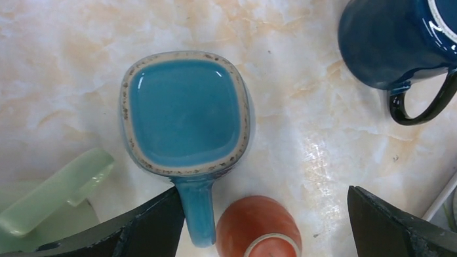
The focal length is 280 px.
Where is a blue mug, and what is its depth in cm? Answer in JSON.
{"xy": [185, 99], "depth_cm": 11.5}
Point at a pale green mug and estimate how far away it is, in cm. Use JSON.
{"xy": [38, 212], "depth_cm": 13.5}
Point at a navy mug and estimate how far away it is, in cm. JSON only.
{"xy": [411, 39], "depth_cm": 17.3}
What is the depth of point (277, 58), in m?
0.227
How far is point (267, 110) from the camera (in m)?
0.228
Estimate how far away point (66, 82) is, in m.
0.195
